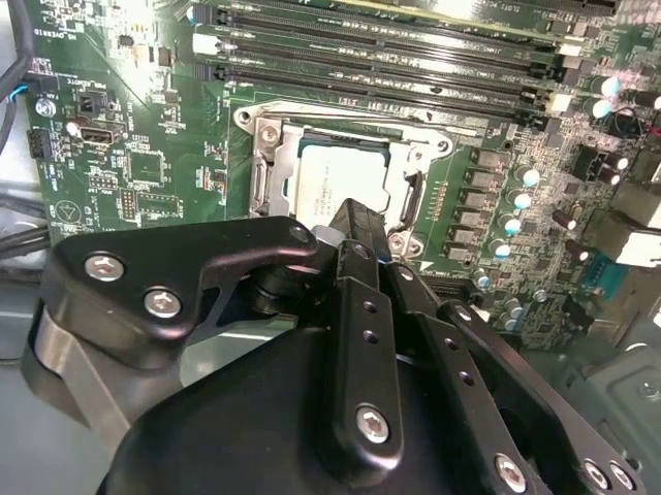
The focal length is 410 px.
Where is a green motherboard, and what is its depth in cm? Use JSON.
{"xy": [458, 116], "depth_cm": 19.1}
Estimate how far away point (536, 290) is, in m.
0.241
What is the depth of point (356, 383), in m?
0.069
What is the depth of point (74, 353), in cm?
6.8
